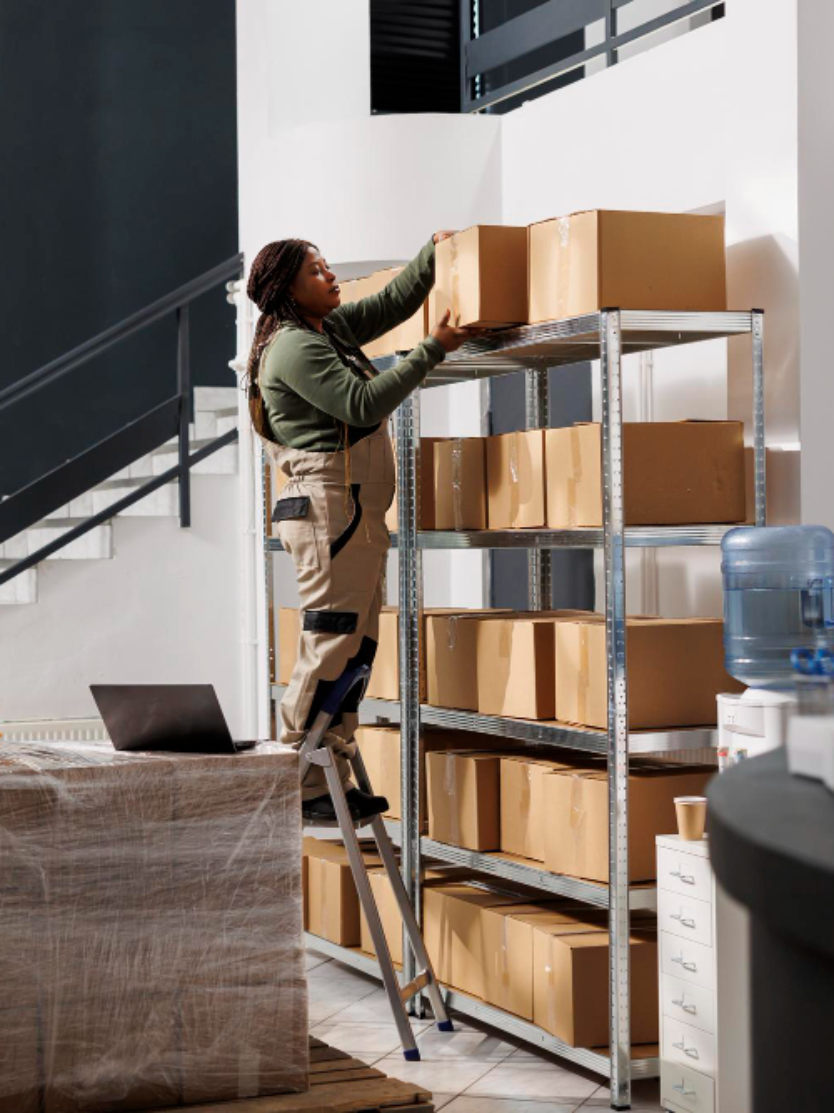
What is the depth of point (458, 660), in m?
4.953
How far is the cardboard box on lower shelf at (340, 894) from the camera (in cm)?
541.0
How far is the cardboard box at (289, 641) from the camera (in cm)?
587.1
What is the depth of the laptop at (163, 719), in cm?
385.0
